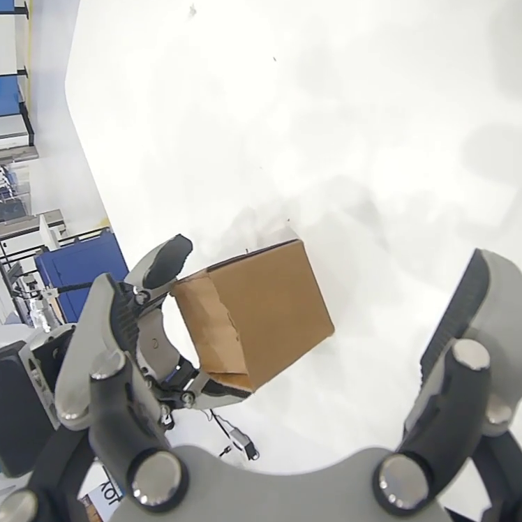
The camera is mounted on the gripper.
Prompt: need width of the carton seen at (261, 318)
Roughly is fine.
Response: 11 cm.

